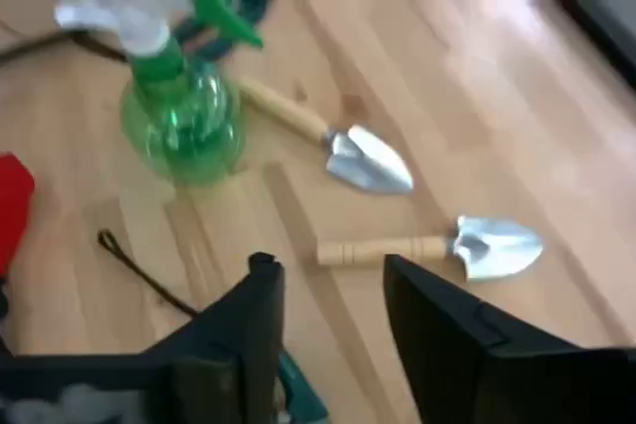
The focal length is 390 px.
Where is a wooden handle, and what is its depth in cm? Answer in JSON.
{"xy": [416, 247], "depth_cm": 28.8}
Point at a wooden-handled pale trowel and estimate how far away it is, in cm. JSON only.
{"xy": [497, 246], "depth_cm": 28.7}
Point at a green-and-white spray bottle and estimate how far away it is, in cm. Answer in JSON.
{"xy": [180, 104], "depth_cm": 24.8}
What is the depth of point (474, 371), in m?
0.06
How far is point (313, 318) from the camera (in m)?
0.27
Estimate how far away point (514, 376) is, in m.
0.05
